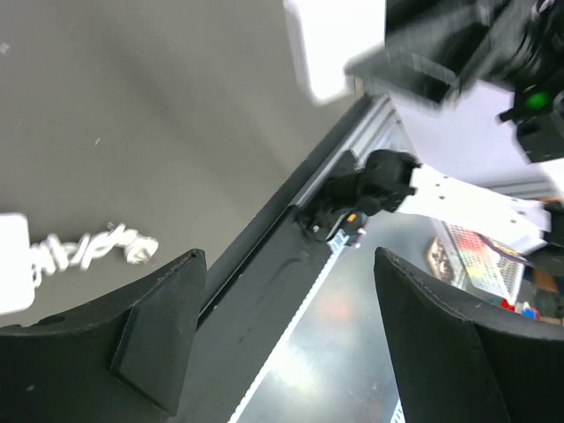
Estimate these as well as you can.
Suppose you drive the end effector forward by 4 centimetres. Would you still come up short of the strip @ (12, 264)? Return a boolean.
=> True
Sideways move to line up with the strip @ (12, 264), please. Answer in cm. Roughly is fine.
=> 23 centimetres left
